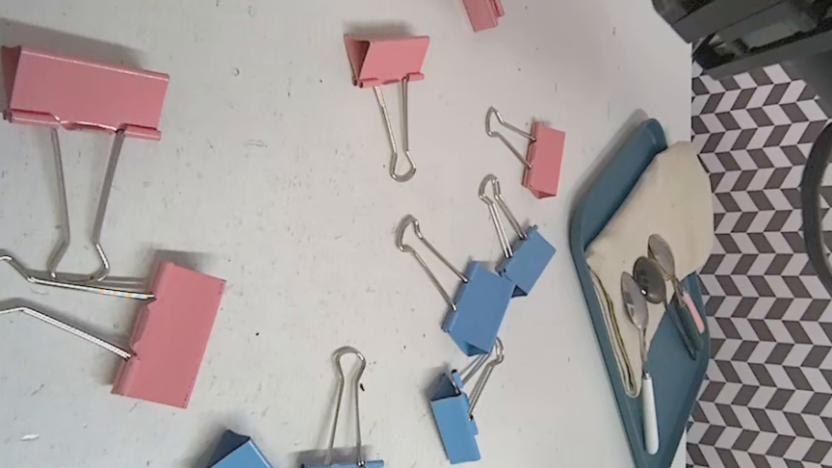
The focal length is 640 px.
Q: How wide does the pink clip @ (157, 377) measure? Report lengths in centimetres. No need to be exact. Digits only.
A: 3
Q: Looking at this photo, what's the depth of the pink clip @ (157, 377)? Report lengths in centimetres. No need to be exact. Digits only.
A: 26
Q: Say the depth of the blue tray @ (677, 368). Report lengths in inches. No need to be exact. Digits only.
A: 29
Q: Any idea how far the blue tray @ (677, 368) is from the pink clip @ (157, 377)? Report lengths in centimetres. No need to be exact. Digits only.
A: 61
